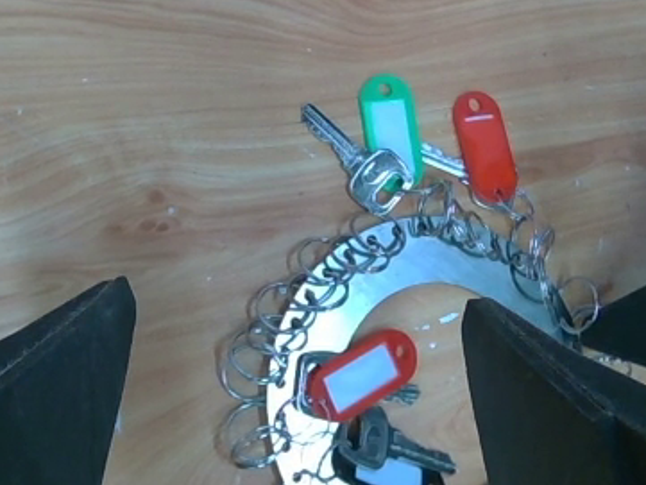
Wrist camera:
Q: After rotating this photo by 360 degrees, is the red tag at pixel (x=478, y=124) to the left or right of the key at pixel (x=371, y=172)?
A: right
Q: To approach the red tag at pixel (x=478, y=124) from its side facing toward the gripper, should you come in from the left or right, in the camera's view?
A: left
